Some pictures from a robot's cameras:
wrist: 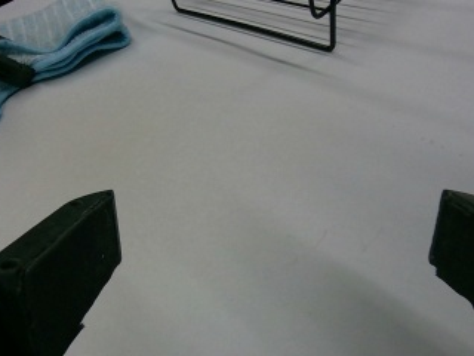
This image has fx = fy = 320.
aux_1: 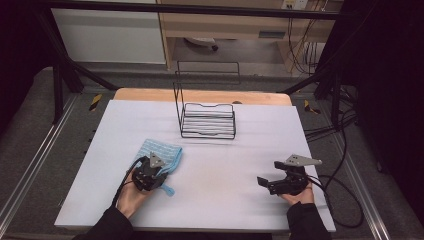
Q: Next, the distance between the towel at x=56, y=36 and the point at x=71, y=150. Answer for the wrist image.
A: 16.2 cm.
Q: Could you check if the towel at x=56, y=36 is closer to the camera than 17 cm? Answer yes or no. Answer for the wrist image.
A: No.
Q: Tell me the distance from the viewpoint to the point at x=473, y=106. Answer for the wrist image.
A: 18.1 cm.
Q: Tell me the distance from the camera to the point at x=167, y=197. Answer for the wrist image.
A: 18.9 cm.
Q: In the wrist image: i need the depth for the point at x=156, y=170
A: 20.5 cm.
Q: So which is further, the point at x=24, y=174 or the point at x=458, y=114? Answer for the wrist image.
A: The point at x=24, y=174.
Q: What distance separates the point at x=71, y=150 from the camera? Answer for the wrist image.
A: 23.7 cm.
